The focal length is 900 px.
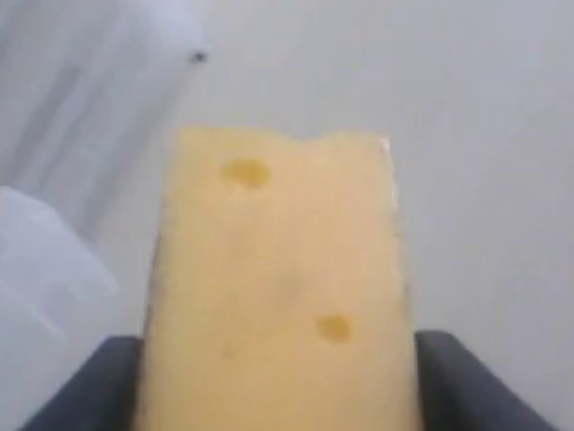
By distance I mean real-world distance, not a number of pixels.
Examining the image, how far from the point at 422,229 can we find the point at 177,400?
34.8 cm

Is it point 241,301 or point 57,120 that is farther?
point 57,120

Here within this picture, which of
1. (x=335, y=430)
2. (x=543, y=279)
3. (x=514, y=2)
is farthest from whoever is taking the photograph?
(x=514, y=2)

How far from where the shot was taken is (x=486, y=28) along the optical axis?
48.3 centimetres

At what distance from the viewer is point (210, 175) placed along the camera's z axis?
0.404 feet

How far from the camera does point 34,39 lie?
1.305ft

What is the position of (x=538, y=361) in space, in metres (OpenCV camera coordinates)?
(0.110, 0.064, 0.401)

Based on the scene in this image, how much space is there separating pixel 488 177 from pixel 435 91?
58 mm

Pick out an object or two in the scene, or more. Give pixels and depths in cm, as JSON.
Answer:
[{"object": "sponge", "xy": [269, 247], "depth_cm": 11.7}]

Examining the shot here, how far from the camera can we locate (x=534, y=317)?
41.0 cm

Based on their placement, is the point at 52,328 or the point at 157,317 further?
the point at 52,328

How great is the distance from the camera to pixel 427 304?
0.423m

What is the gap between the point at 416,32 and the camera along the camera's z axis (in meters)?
0.492

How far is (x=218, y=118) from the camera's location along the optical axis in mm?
495

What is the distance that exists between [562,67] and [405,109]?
81 millimetres

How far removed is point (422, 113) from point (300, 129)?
0.064 m

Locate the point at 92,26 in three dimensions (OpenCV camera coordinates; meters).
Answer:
(-0.093, -0.090, 0.430)

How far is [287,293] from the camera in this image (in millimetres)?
113
